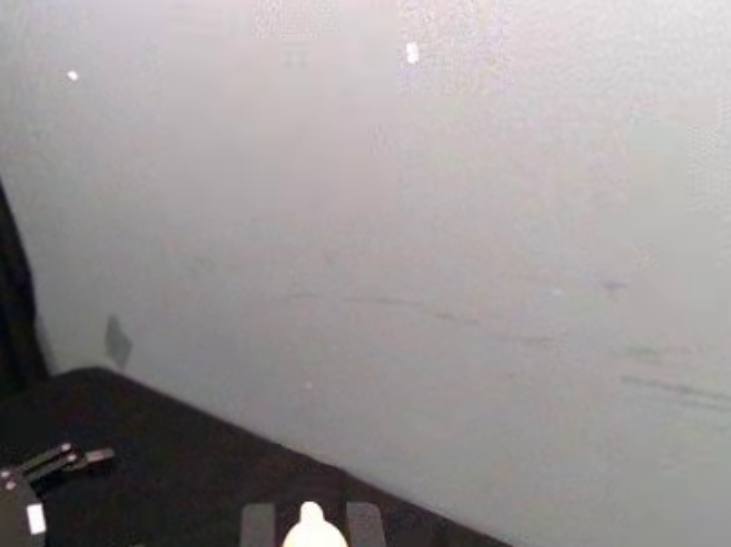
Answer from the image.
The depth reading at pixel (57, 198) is 851 millimetres.
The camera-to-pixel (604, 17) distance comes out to 395 millimetres.
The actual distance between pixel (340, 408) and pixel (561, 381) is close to 220 millimetres.
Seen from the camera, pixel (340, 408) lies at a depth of 639 millimetres.
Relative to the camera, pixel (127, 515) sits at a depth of 619 millimetres.
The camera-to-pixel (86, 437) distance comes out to 753 millimetres.
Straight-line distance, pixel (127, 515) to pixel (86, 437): 167 millimetres.
